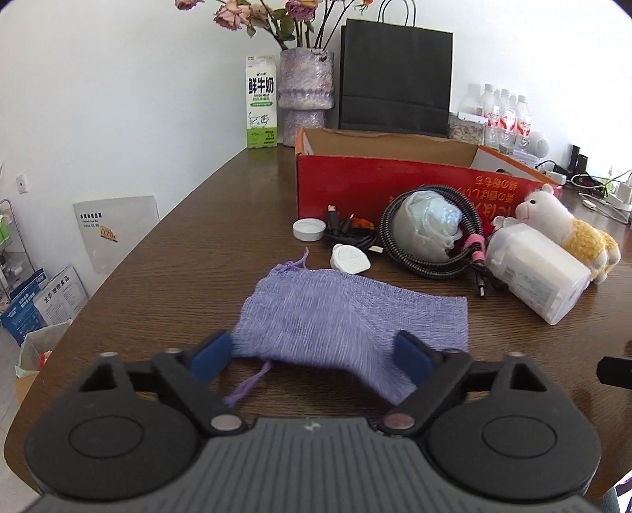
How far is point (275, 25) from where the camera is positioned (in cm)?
48.6

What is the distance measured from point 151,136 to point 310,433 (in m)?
0.935

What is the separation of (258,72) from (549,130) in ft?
2.892

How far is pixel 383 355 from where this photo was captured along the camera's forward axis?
0.486 feet

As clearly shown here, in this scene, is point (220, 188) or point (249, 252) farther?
point (220, 188)

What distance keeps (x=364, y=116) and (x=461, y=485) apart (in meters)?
0.683

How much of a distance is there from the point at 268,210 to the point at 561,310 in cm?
30.7

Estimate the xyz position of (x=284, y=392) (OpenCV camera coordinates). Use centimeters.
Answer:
(-1.5, 6.5, 13.8)

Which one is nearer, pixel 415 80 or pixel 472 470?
pixel 472 470

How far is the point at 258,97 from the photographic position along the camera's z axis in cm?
59.9

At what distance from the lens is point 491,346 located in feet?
0.522

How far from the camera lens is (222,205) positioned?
34.6cm

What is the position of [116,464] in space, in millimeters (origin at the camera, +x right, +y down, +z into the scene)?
(-38, 39, 37)

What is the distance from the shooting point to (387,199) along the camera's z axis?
0.903ft

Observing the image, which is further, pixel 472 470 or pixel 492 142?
pixel 492 142

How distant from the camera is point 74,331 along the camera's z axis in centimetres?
15.8

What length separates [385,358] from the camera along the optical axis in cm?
14.6

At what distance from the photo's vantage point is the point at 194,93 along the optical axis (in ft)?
2.202

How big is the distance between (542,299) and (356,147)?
1.237 feet

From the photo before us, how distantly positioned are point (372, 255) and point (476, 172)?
0.469 ft

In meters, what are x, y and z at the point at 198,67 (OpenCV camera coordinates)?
(-0.315, -0.536, 0.628)

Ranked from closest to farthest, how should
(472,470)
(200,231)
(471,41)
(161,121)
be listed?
(472,470)
(200,231)
(471,41)
(161,121)

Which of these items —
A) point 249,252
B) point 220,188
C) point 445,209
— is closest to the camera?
point 445,209
